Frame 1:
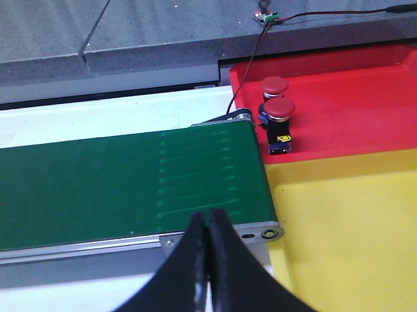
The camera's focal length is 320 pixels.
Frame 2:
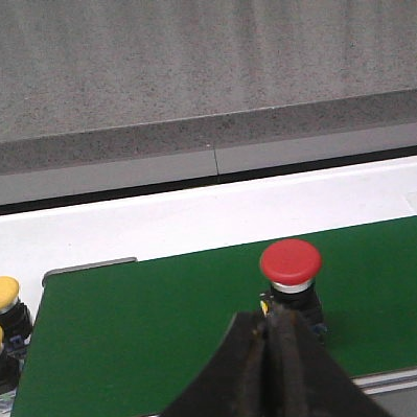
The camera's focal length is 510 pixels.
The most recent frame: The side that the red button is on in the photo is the right.
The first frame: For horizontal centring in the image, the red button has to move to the left.
